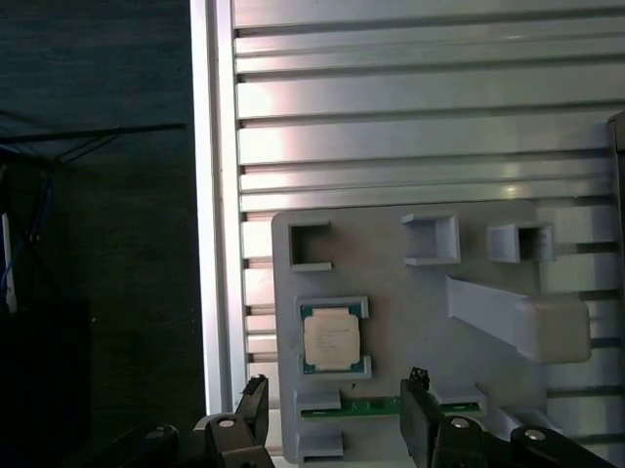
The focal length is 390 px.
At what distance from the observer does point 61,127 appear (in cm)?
121.5

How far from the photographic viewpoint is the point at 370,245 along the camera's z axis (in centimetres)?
31.9

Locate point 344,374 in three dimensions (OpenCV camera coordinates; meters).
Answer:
(0.026, 0.107, 0.305)

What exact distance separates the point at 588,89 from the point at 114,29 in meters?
1.348

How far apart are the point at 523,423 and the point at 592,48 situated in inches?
12.36

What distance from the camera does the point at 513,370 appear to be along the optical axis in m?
0.315

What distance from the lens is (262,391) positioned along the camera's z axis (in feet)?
0.460

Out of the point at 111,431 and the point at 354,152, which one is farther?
the point at 111,431

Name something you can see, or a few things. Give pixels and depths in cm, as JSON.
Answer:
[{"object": "green memory stick", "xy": [390, 407], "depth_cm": 30.1}, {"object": "cpu", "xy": [333, 338], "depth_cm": 30.3}]

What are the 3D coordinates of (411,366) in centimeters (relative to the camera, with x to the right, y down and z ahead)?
(8.2, 10.4, 31.7)

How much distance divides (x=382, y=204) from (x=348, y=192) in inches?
1.19

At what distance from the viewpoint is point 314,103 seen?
12.95 inches

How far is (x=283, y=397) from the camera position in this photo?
31.9 centimetres

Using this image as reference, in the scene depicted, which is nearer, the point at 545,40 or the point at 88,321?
the point at 545,40

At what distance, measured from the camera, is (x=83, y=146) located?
109.7 cm

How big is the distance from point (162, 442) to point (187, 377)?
1.177 metres

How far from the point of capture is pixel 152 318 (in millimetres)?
1175
